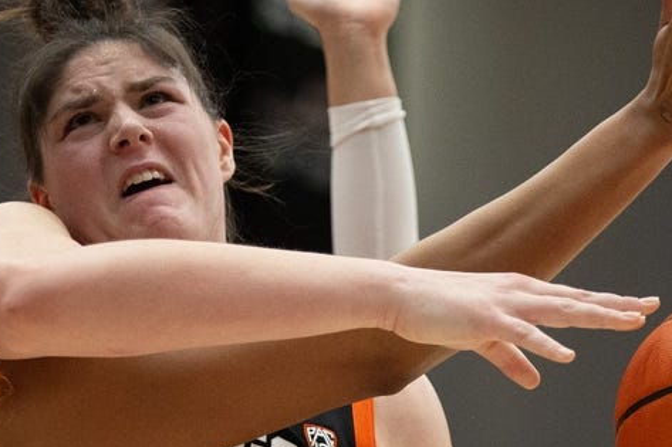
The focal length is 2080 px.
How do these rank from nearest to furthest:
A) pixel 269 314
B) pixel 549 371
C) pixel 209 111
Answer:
1. pixel 269 314
2. pixel 209 111
3. pixel 549 371

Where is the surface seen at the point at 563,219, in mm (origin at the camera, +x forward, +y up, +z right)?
(2568, 5, 277)

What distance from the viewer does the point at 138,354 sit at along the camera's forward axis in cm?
234

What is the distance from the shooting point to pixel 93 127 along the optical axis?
3066mm

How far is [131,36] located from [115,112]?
7.1 inches

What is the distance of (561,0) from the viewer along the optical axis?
1385 centimetres

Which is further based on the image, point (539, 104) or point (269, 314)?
point (539, 104)

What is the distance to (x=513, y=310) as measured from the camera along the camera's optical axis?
223 cm

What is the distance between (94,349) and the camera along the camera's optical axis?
231 centimetres

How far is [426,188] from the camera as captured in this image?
43.7 ft

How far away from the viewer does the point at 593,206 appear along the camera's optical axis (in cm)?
260

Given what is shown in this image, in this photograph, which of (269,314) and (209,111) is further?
(209,111)

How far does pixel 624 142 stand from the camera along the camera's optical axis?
8.73 ft

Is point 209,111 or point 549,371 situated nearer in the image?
point 209,111

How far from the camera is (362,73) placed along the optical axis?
11.5ft

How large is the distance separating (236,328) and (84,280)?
17cm

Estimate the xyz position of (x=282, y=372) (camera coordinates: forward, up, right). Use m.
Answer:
(2.45, -0.18, -0.06)

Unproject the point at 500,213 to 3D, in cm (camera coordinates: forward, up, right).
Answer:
(256, 1, 20)

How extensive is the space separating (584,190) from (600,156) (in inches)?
2.4

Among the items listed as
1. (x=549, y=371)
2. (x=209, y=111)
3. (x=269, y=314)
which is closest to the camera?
(x=269, y=314)

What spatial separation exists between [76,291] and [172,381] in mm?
231

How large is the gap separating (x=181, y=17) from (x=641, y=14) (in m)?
10.3

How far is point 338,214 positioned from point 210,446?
1.06 meters
